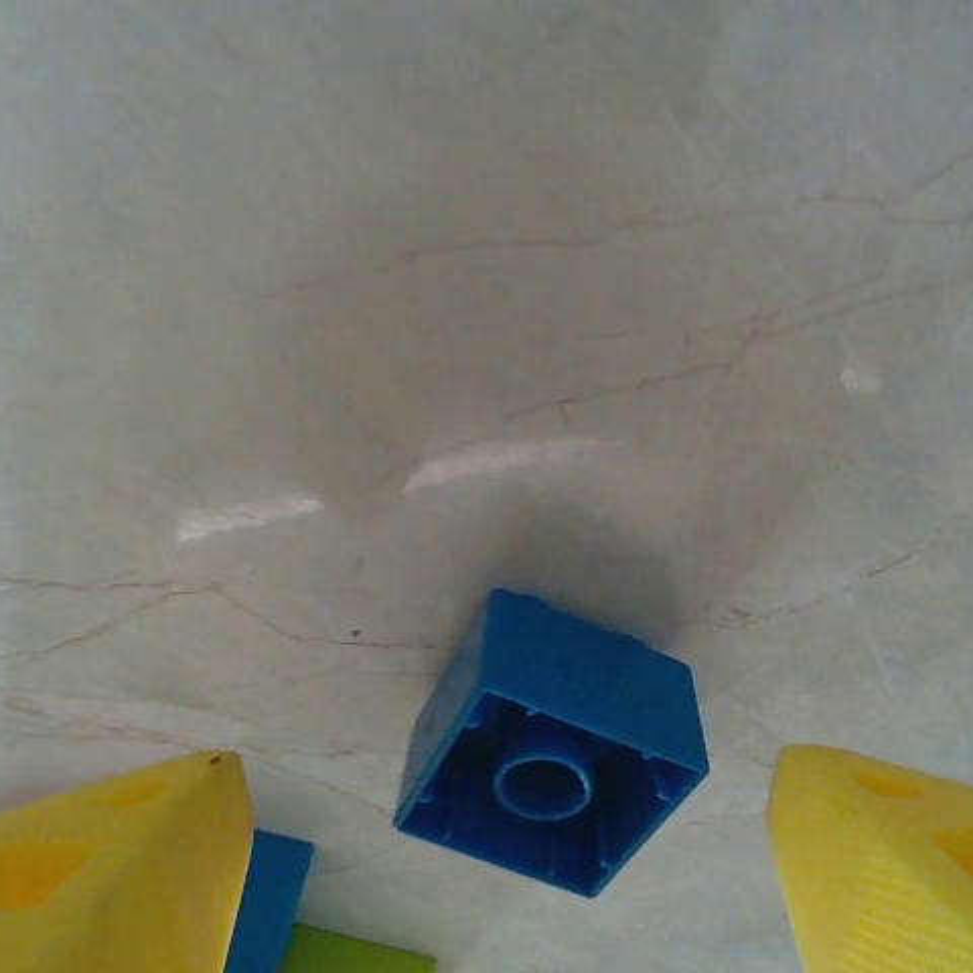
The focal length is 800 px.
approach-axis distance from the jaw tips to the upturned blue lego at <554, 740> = 10 millimetres.
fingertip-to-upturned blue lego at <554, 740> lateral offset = Right by 6 millimetres.
